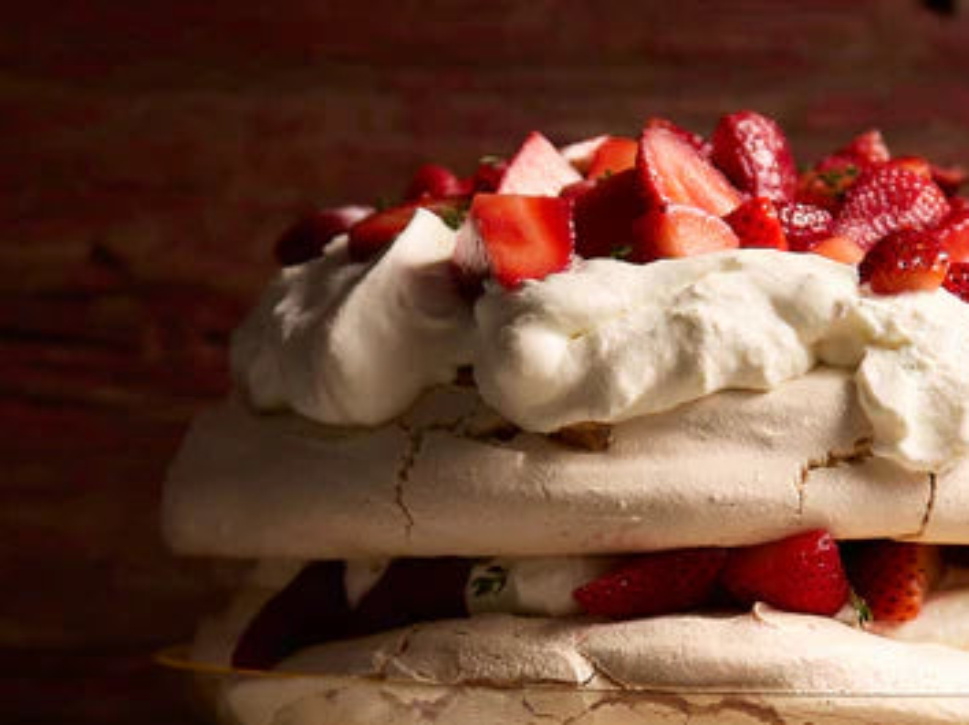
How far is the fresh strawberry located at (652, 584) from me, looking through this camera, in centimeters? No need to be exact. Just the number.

79

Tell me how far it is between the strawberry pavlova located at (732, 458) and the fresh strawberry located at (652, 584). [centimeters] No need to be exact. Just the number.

3

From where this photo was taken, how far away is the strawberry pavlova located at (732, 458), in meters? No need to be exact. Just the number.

0.78

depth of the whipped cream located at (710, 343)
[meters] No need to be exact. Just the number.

0.77

